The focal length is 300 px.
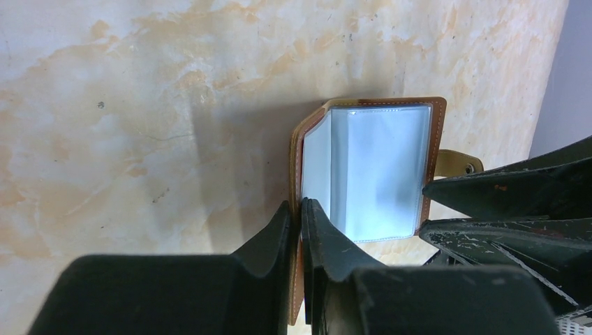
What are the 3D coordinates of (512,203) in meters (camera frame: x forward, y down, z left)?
(0.188, 0.023, -0.133)

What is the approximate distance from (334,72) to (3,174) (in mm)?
160

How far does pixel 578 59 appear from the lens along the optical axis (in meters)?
0.554

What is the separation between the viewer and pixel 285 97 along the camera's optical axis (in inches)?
6.57

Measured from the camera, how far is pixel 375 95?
0.723ft

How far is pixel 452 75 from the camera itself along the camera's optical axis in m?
0.294

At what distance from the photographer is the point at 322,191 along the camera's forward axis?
0.616ft

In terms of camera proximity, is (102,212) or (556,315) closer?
(102,212)

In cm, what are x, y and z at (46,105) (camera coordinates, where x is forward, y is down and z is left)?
(10.1, -2.1, 8.6)

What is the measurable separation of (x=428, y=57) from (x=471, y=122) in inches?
5.78

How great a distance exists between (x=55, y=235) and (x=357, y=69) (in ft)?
0.593

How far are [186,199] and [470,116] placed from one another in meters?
0.335

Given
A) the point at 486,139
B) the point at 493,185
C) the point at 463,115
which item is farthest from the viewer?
the point at 486,139

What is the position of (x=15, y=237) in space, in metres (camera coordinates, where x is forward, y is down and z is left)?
(0.105, 0.025, 0.100)

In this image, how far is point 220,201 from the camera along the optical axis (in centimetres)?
15.7

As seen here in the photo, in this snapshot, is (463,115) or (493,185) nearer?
(493,185)

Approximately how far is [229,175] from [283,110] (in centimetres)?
4.7

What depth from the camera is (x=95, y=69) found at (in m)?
0.107

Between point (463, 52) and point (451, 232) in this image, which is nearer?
point (451, 232)

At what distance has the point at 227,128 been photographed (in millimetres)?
149

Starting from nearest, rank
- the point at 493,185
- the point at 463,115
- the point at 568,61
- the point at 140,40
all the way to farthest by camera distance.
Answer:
the point at 140,40 → the point at 493,185 → the point at 463,115 → the point at 568,61

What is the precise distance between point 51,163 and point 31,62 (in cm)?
3.4

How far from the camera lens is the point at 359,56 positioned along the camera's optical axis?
0.198m
